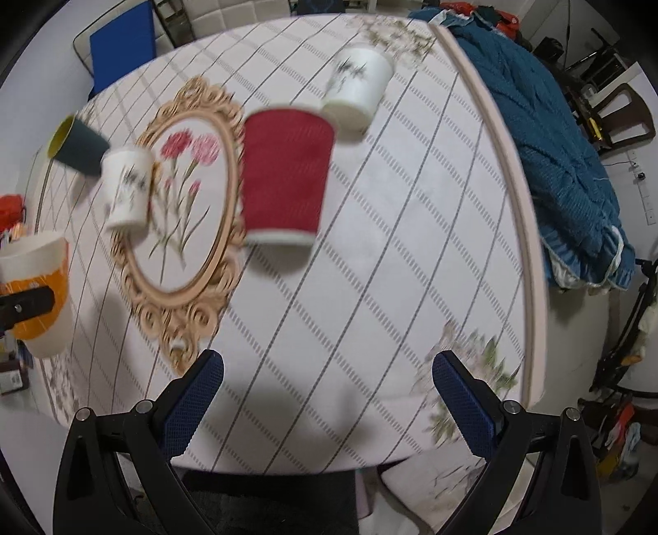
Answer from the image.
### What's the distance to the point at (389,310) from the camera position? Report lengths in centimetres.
Roughly 24.3 centimetres from the viewpoint.

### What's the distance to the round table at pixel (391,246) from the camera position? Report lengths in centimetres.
Roughly 24.7 centimetres from the viewpoint.

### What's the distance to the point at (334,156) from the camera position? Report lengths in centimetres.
Roughly 25.1 centimetres from the viewpoint.

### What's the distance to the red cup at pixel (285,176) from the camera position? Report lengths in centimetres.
Roughly 18.1 centimetres from the viewpoint.

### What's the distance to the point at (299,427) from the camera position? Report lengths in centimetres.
Roughly 23.6 centimetres from the viewpoint.

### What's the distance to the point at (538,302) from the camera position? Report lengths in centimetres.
Roughly 24.5 centimetres from the viewpoint.

